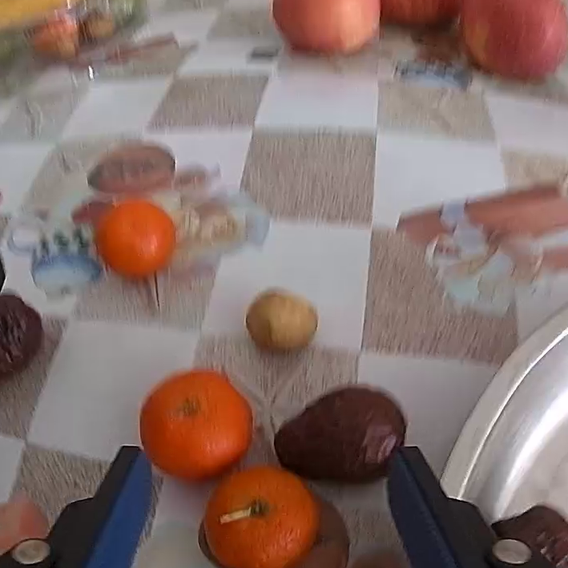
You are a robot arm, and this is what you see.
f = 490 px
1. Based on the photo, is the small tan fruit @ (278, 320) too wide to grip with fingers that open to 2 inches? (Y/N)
N
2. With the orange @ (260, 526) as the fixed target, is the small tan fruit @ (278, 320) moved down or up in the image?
down
